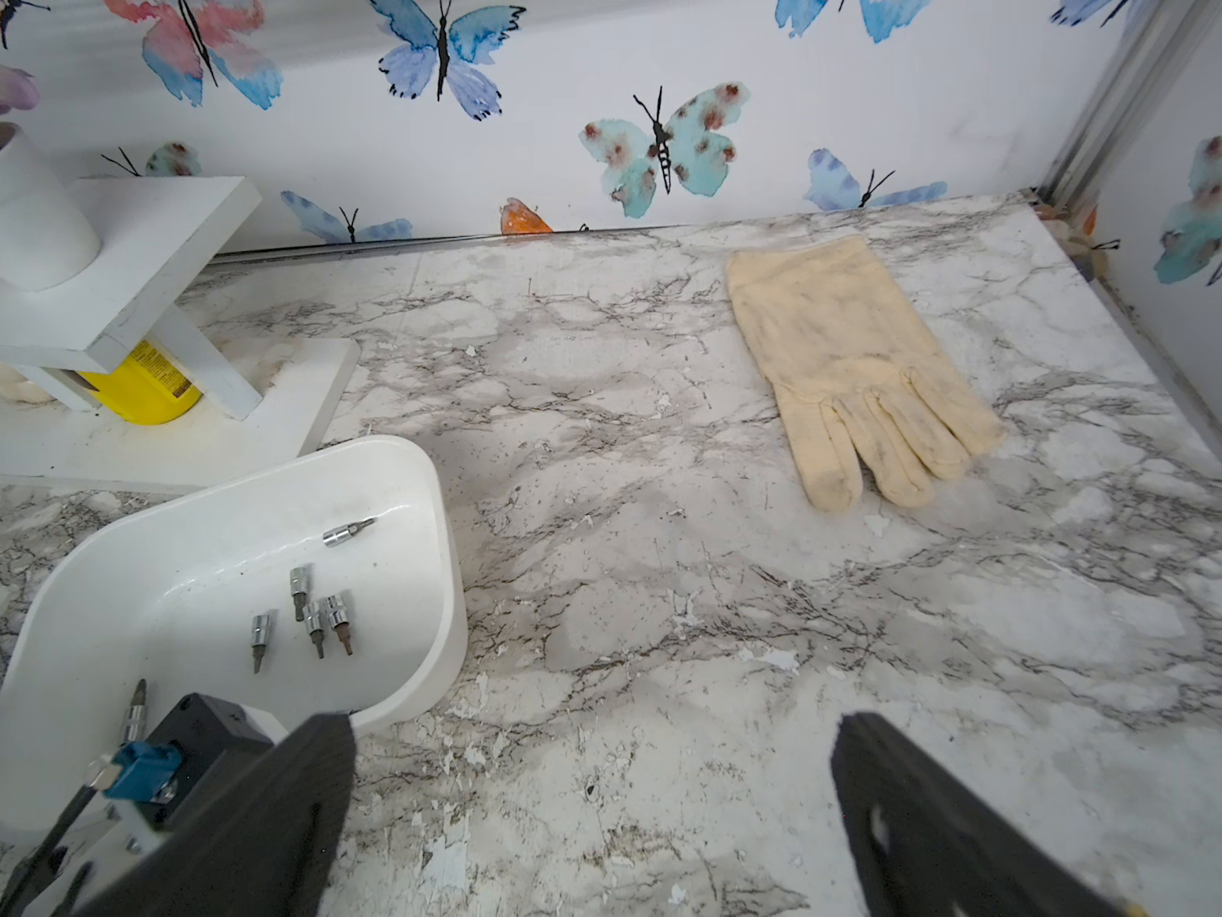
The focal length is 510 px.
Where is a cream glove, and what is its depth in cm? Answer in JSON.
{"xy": [859, 371], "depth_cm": 37.7}
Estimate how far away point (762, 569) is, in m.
0.322
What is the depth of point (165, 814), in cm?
18.4
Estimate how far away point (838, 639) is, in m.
0.295
